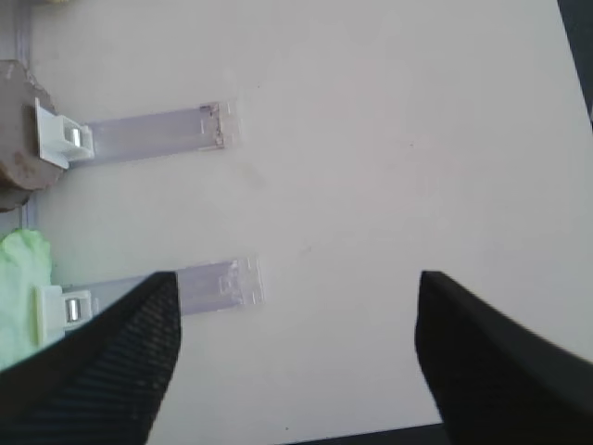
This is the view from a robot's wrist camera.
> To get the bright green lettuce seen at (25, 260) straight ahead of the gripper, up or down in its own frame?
down
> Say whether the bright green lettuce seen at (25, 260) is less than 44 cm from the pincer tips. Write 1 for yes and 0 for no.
1
